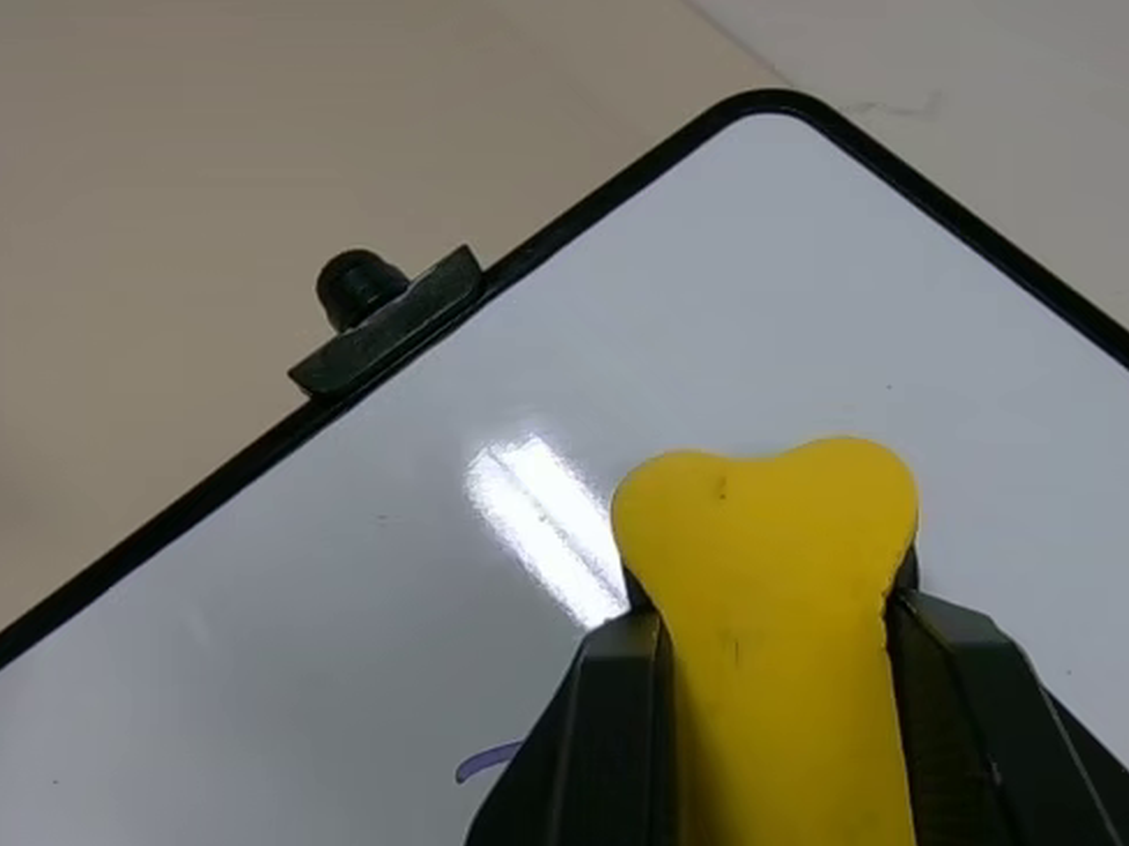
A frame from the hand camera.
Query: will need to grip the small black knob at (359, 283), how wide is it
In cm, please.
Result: 1.2cm.
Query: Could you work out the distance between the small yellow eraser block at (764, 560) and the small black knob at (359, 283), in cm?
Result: 7.6cm.
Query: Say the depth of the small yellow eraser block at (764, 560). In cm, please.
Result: 10.0cm.
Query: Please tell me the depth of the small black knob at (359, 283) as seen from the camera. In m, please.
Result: 0.132m.
